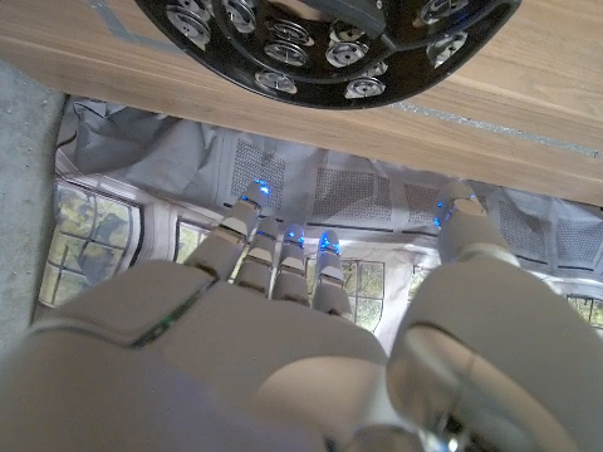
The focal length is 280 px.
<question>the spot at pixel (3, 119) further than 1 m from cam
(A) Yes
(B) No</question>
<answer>(B)</answer>
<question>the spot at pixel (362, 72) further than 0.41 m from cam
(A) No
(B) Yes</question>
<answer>(A)</answer>
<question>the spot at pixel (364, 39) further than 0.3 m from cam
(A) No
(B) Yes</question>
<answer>(A)</answer>
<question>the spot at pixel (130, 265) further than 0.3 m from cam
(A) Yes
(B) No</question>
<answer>(A)</answer>
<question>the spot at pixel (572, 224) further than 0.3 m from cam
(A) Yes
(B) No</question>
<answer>(A)</answer>
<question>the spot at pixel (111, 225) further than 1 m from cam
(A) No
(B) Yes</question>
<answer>(A)</answer>
